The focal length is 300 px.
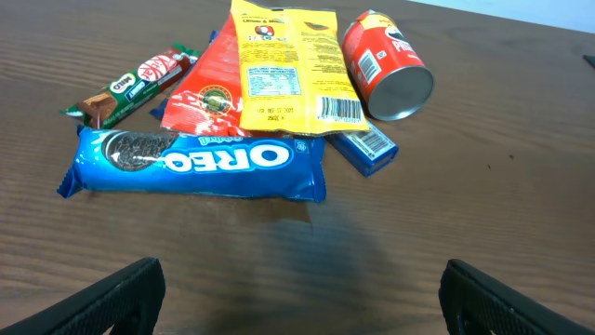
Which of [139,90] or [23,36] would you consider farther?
[23,36]

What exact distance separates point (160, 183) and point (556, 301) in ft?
1.01

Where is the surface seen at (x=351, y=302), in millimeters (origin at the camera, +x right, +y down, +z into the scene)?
(36, 93, 206)

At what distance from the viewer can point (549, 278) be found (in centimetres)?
24.1

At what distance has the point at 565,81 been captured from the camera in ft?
1.48

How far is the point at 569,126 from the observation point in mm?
377

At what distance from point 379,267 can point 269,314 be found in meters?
0.09

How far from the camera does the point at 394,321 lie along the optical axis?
0.20 m

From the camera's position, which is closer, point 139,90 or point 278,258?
point 278,258

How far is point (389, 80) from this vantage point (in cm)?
28.3

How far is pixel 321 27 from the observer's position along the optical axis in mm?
313

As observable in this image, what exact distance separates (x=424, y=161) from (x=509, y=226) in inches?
3.62

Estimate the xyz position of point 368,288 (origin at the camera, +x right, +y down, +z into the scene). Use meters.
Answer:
(0.049, 0.086, 0.214)

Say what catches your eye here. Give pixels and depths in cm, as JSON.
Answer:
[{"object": "red packet", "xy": [201, 93], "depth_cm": 26.0}, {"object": "small blue box", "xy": [366, 148], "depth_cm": 26.5}, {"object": "blue Oreo pack", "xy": [201, 160], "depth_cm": 21.2}, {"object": "yellow packet", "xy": [290, 64], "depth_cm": 26.2}, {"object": "KitKat bar", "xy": [135, 86], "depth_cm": 27.4}]

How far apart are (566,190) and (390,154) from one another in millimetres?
196

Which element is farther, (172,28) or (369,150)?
(172,28)

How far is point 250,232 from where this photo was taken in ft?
0.74

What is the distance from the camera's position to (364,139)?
0.27m
